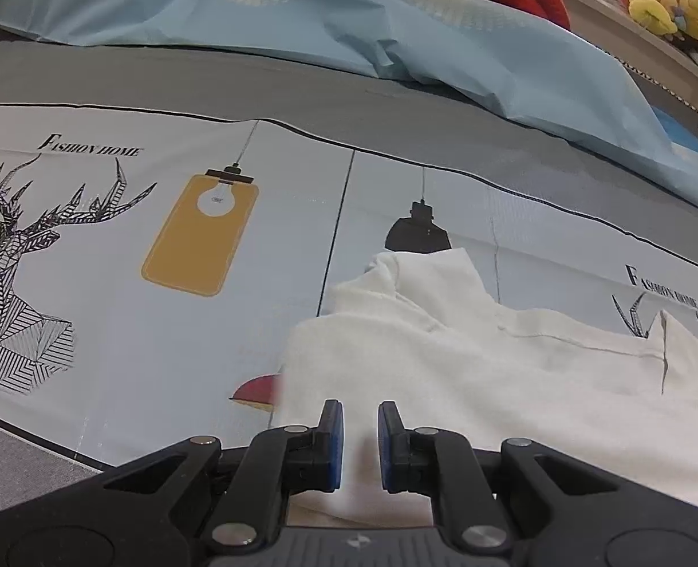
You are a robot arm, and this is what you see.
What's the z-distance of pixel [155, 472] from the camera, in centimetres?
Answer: 7.9 cm
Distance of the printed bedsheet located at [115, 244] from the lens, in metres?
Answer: 0.281 m
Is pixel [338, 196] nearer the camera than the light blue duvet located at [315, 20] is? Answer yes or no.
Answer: yes
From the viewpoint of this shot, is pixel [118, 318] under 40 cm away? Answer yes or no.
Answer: yes
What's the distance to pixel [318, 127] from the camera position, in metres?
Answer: 0.405 m
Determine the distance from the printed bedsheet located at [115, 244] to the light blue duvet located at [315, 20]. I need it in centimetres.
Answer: 40.2 cm
